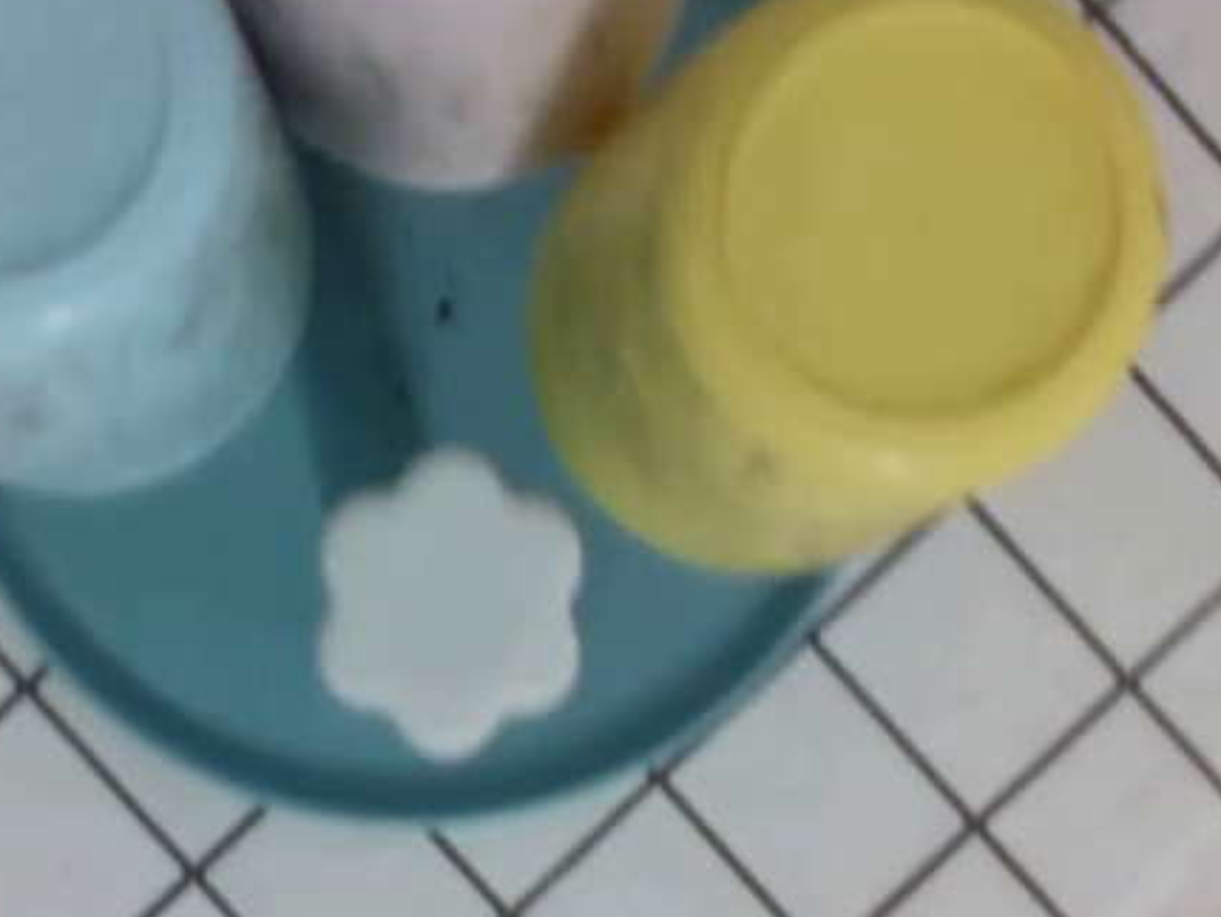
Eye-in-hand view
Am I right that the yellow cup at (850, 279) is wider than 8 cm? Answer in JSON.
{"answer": false}

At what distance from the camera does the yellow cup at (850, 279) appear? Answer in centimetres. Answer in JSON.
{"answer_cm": 20.5}

